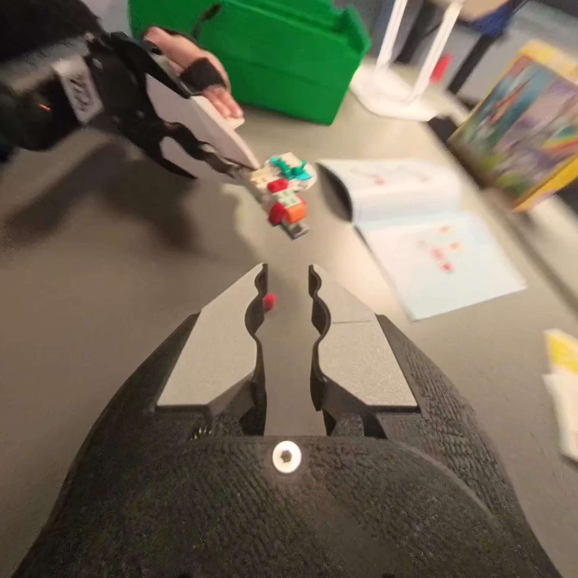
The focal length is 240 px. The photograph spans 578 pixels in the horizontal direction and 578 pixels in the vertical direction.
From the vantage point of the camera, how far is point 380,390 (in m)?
0.067

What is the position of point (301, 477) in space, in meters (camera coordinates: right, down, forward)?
(0.002, 0.037, 0.047)

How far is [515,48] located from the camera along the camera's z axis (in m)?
2.431

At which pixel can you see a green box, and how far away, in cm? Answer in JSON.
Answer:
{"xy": [281, 56], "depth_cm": 31.5}

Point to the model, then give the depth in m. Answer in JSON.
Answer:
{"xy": [281, 194], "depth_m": 0.178}

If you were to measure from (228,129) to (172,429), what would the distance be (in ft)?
0.659

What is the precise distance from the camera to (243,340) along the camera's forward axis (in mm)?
83

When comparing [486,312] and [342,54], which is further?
[342,54]

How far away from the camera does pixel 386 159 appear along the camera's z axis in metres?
0.380

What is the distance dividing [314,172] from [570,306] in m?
0.348

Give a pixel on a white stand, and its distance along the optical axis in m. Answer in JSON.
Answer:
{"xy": [391, 98], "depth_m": 0.514}

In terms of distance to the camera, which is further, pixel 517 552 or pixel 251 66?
pixel 251 66

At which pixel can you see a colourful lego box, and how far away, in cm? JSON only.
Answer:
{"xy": [525, 125], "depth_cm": 35.9}

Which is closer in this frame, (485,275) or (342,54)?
(485,275)

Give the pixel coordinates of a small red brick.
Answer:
(269, 301)

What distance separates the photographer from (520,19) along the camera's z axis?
88.88 inches

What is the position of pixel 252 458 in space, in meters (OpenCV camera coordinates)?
(-0.008, 0.035, 0.050)

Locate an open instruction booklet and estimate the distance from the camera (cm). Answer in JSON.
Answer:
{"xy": [422, 225], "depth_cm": 30.1}

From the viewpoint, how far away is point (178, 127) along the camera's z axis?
21.7cm

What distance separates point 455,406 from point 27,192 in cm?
32.4

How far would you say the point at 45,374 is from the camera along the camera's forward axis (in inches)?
5.78

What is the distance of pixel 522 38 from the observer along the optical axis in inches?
92.90

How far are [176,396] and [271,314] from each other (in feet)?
0.442
